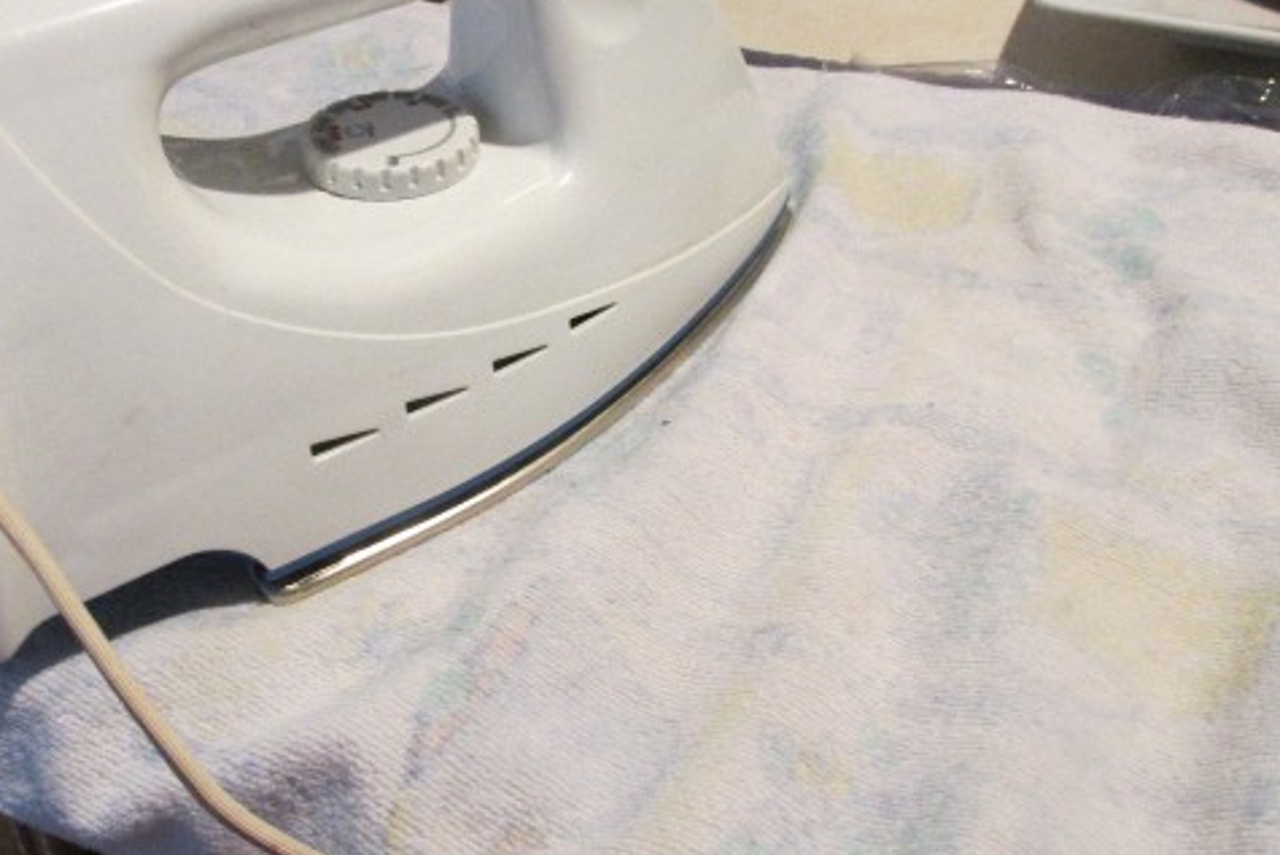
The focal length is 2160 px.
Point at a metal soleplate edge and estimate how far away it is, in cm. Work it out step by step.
Position in the image: (524, 462)
Edge pixels: (276, 602), (788, 225)
Size in the image = √((788 - 276)² + (602 - 225)²) = 636 px
Real size ≈ 17.4 cm
Distance = focal length × real size / size in the image = 2160 × 17.4 / 636 = 59.1 cm
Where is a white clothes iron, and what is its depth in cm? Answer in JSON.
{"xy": [308, 249], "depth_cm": 56.8}
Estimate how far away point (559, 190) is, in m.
0.597
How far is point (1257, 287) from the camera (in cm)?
63.8
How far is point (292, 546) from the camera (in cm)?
56.4
